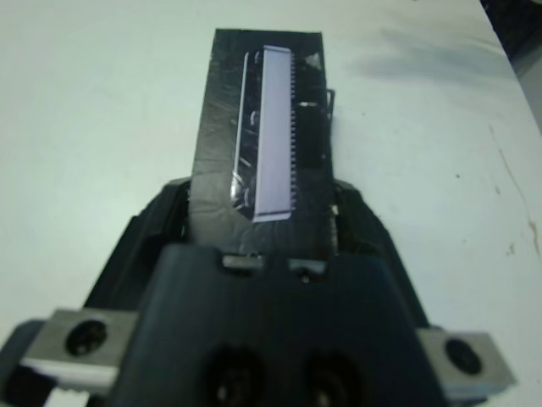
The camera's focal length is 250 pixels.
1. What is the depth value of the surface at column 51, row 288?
Looks like 5.7 inches.
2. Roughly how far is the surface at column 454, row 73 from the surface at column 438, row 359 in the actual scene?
Roughly 13.2 inches.
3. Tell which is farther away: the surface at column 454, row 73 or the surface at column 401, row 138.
The surface at column 454, row 73 is the farther one.
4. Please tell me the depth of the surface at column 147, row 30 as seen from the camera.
Maybe 11.0 inches.
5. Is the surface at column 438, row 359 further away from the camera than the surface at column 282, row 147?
no
